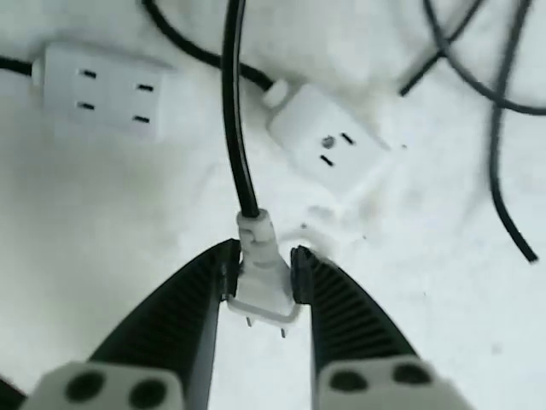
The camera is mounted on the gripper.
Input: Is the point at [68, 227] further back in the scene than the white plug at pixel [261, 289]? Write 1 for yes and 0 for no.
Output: 1
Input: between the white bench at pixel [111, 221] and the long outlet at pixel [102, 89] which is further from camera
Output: the white bench
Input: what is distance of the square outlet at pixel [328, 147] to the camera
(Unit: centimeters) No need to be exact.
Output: about 15 cm
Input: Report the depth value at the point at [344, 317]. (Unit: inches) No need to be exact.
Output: about 4 in
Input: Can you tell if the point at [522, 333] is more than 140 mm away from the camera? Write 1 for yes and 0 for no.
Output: 1
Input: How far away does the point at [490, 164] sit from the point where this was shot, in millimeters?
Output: about 175 mm
